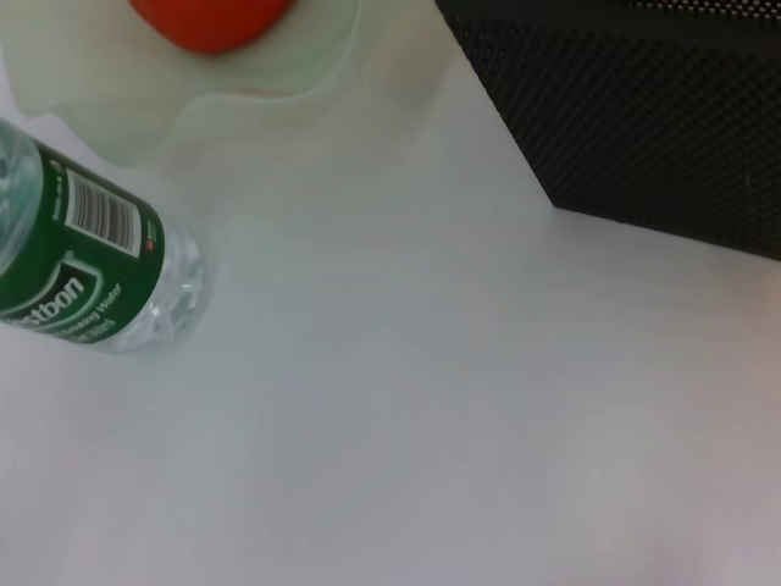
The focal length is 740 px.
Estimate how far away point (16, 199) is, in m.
0.22
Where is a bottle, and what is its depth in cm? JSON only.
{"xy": [84, 263], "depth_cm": 23.7}
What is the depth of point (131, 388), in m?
0.29
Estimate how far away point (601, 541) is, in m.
0.21
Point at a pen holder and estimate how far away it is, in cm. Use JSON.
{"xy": [659, 123], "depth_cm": 16.3}
